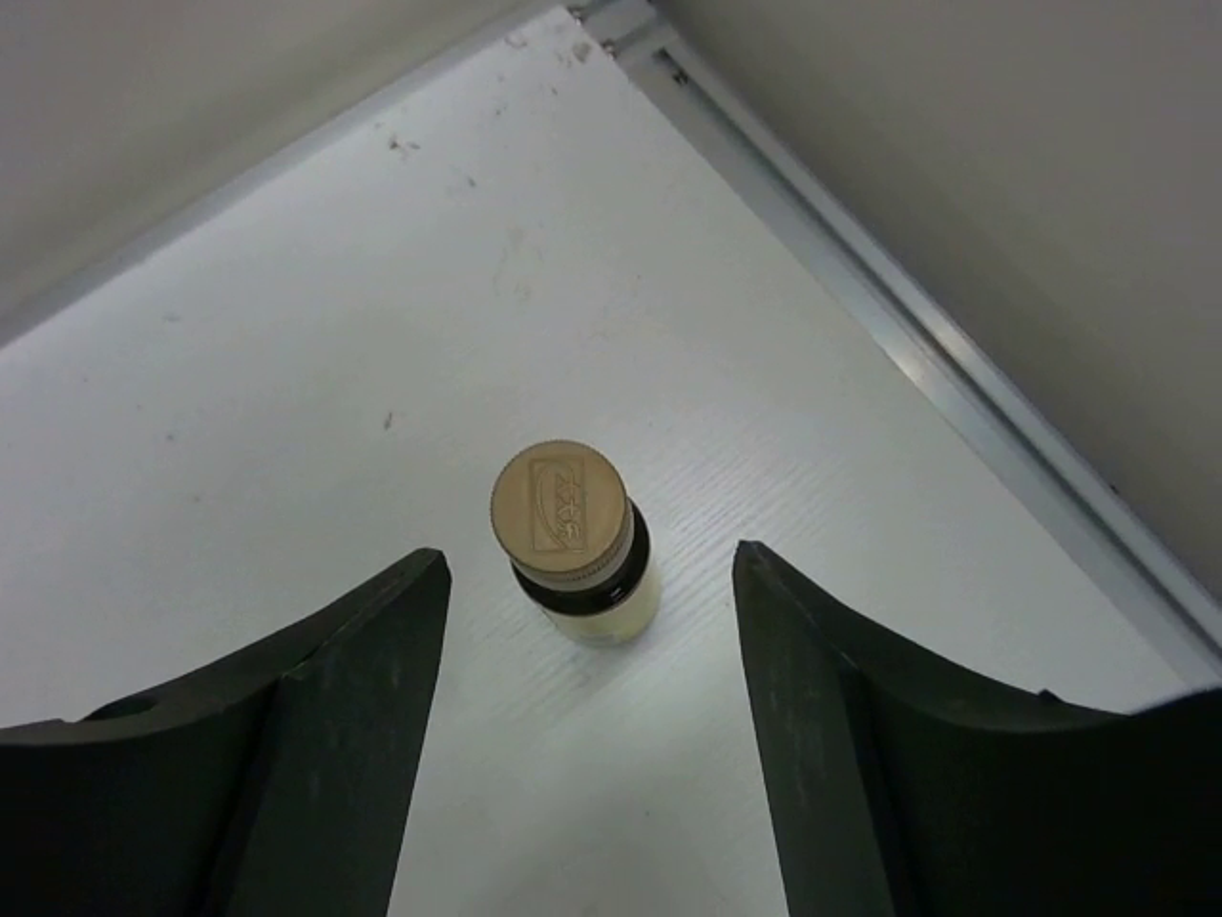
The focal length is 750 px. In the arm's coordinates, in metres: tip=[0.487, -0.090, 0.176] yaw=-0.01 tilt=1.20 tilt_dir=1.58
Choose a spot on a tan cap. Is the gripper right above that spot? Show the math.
Tan cap: at (568, 522)
Where the gripper would land: (589, 562)
Offset right in the picture ≈ -0.004 m
Offset up in the picture ≈ 0.008 m
Picture right, in the arm's axes = (cos(yaw), sin(yaw)) = (cos(-0.01), sin(-0.01)) = (1.000, -0.010)
Picture up, in the arm's axes = (-sin(yaw), cos(yaw)) = (0.010, 1.000)
Move = offset right × picture right + offset up × picture up = -0.004 × (1.000, -0.010) + 0.008 × (0.010, 1.000) = (-0.004, 0.008) m
New position = tip + move = (0.487, -0.090) + (-0.004, 0.008) = (0.483, -0.082) m
Distance to move = √((-0.004)² + 0.008²) = 0.009 m
Lined up (within 0.02 m)? 0.009 < 0.02, so yes
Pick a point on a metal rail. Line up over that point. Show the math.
Metal rail: at (917, 325)
Where the gripper would land: (589, 562)
Offset right in the picture ≈ 0.132 m
Offset up in the picture ≈ 0.137 m
Picture right, in the arm's axes = (cos(yaw), sin(yaw)) = (cos(-0.01), sin(-0.01)) = (1.000, -0.010)
Picture up, in the arm's axes = (-sin(yaw), cos(yaw)) = (0.010, 1.000)
Move = offset right × picture right + offset up × picture up = 0.132 × (1.000, -0.010) + 0.137 × (0.010, 1.000) = (0.133, 0.136) m
New position = tip + move = (0.487, -0.090) + (0.133, 0.136) = (0.620, 0.046) m
Distance to move = √(0.133² + 0.136²) = 0.190 m
Lined up before moving (within 0.02 m)? 0.190 ≥ 0.02, so no
